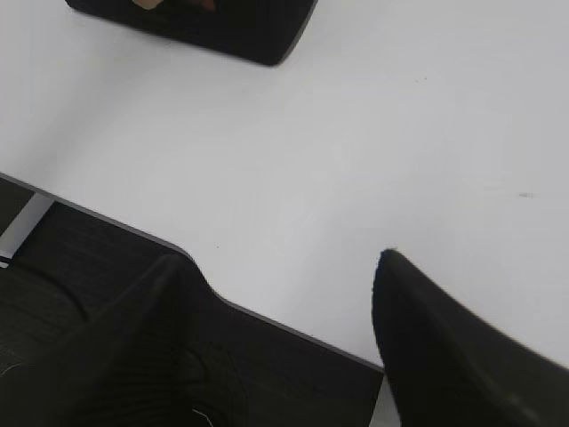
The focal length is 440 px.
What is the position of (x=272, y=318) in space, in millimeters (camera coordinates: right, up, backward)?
(-11, -91, -328)

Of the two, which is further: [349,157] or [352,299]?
[349,157]

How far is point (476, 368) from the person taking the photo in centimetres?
6.9

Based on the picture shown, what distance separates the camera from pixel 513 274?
344 millimetres

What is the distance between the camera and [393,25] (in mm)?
474

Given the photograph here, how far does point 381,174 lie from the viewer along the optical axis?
38.6 cm

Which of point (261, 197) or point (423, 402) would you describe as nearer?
point (423, 402)

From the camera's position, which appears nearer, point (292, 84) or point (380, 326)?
point (380, 326)

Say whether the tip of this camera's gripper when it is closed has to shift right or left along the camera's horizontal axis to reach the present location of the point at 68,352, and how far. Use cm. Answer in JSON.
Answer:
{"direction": "left", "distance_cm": 3.5}

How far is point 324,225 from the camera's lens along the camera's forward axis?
363 millimetres

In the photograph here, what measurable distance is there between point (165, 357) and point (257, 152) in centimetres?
30.8

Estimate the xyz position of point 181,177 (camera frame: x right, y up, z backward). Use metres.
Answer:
(-0.092, 0.018, -0.384)

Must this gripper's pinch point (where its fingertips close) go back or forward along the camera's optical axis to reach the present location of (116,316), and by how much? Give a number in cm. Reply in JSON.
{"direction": "back", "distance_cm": 3.5}

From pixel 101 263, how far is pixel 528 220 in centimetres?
113.9

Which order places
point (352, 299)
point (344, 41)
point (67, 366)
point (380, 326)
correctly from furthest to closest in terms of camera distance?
point (344, 41) → point (352, 299) → point (380, 326) → point (67, 366)

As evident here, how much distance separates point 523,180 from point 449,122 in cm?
8.2

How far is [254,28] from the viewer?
0.42 metres

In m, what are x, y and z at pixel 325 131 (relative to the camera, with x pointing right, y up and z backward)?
(0.037, 0.062, -0.408)

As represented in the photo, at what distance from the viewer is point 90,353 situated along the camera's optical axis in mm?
74

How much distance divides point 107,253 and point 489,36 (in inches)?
43.87

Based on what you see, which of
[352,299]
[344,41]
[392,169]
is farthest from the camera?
[344,41]

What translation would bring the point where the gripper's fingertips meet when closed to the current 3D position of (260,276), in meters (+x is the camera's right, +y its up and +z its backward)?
(-0.019, -0.036, -0.221)

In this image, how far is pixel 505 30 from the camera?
1.543 ft

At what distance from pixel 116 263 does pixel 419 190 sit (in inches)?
41.57

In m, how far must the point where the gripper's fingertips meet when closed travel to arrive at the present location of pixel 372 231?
0.25

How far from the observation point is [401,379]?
10.0 centimetres

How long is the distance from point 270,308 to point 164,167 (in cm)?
15.8
